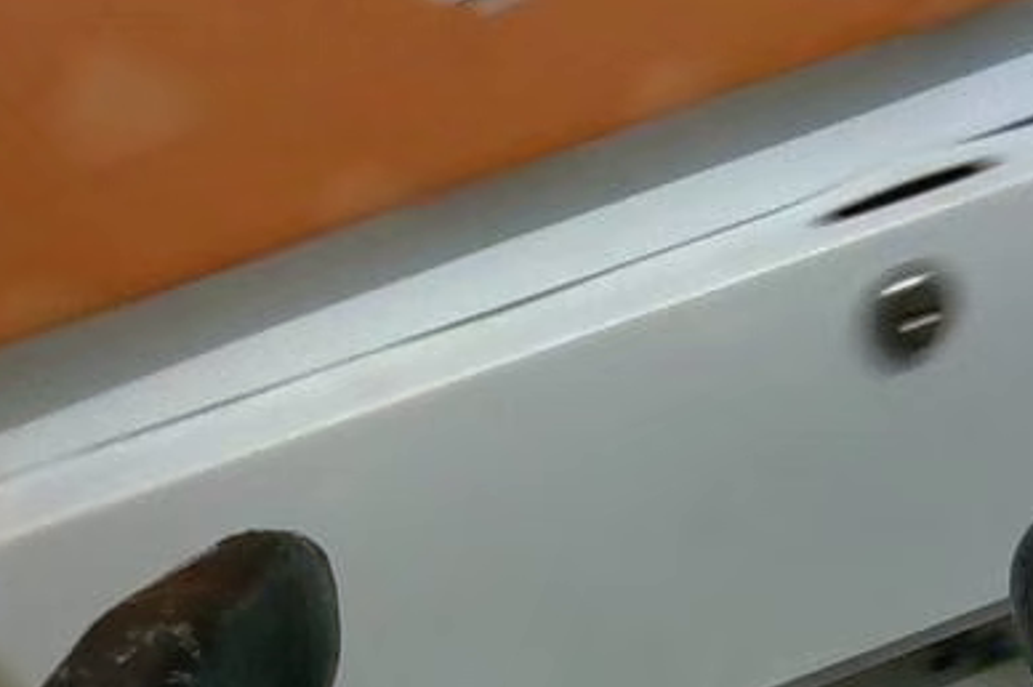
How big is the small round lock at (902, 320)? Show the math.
Actual size ≈ 1.9 cm
Edges: (875, 342), (947, 287)
Size in pixels = sqrt((947 - 875)^2 + (342 - 287)^2) = 91 px
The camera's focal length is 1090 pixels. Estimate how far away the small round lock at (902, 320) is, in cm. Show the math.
Distance = focal length * actual size / size in pixels = 1090 * 1.9 / 91 = 22.8 cm
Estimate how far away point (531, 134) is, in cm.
20.3
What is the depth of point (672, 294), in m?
0.21
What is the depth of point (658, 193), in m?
0.22
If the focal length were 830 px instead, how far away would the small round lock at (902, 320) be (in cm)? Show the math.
Distance = focal length * actual size / size in pixels = 830 * 1.9 / 91 = 17.3 cm
